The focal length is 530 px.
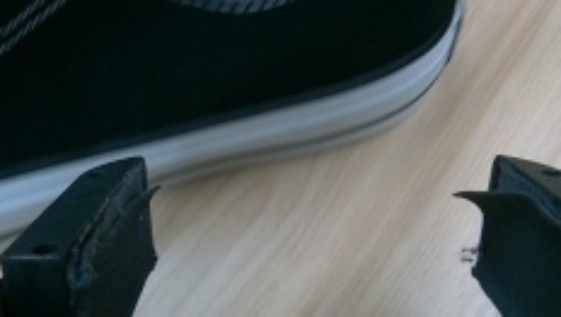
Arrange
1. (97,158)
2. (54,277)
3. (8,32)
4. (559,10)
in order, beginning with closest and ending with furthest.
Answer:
(54,277) < (8,32) < (97,158) < (559,10)

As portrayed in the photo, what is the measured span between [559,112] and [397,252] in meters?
0.07

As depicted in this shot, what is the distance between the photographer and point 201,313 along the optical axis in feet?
0.48

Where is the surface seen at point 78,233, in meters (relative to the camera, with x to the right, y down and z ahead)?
(-0.030, 0.011, 0.077)

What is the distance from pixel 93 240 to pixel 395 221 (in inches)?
3.89

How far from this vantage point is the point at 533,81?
0.17 m

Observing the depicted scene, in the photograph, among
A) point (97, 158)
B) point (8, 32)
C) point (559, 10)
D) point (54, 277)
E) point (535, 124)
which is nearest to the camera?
point (54, 277)

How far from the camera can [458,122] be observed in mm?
169

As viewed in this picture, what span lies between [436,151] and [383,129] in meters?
0.02

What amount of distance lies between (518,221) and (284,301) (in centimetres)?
7.4

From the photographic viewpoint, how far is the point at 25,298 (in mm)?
71

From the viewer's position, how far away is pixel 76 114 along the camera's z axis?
138 millimetres

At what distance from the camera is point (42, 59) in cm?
12.8

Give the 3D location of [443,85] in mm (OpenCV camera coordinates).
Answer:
(54, -24, 176)

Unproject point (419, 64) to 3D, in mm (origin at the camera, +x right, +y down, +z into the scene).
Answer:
(40, -27, 154)

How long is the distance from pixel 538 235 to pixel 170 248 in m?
0.10

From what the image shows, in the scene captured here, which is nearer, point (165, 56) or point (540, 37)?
point (165, 56)

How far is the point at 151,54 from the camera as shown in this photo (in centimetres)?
13.4

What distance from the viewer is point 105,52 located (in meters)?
0.13

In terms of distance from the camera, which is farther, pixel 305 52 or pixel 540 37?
pixel 540 37

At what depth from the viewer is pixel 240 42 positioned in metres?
0.14

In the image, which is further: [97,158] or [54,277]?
[97,158]

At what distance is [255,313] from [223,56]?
71 millimetres
